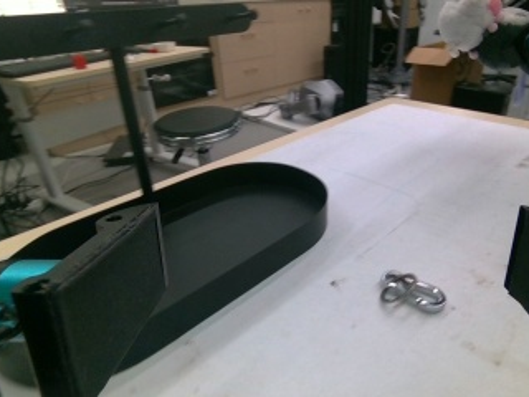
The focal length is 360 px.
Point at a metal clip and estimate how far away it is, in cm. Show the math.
Location: (402, 286)
Opposite edges: (381, 283), (445, 299)
Apparent size = √((445 - 381)² + (299 - 283)²) = 66 px
Physical size ≈ 4.7 cm
Depth = focal length · physical size / apparent size = 360 · 4.7 / 66 = 25.6 cm
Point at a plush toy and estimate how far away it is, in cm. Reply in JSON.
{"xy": [483, 27], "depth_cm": 34.3}
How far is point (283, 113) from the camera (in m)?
2.620
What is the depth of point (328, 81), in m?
2.472
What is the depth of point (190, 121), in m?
1.292
